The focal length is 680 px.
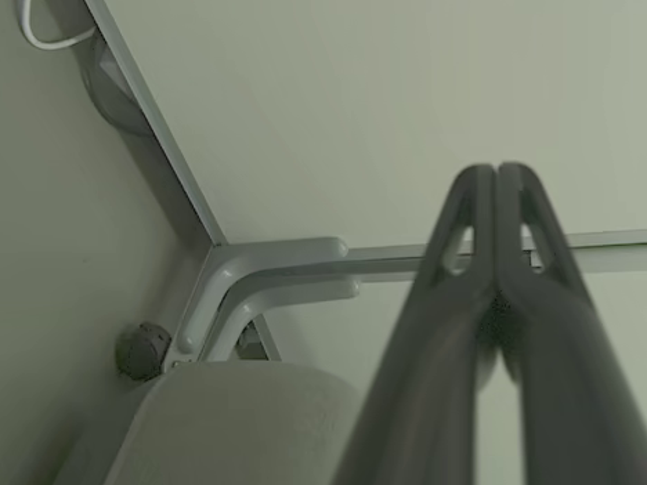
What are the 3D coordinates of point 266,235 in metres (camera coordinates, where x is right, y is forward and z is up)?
(-0.069, 0.942, 0.011)

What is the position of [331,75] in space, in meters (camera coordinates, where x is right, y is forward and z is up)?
(0.007, 0.740, 0.180)

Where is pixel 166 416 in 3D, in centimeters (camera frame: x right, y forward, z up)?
(-14.8, 76.9, -17.1)

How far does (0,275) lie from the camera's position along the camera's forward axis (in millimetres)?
738

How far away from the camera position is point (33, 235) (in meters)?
0.773

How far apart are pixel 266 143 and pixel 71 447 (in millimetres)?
371

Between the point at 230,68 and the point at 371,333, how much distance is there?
1.490 feet

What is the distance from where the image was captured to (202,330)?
0.969m

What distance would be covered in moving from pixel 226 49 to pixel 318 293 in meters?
0.388

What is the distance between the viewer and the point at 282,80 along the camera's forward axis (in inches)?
29.96

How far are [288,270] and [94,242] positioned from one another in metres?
0.246

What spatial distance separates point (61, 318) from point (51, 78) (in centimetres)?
25.3

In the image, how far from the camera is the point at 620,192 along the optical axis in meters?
0.761

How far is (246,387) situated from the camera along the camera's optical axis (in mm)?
770

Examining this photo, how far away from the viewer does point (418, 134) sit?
2.528 feet

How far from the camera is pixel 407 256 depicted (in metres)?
0.919

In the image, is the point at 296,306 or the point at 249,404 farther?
the point at 296,306

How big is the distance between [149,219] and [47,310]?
0.637ft

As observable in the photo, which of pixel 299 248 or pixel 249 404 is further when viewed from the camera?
pixel 299 248

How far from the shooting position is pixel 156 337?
0.930 meters
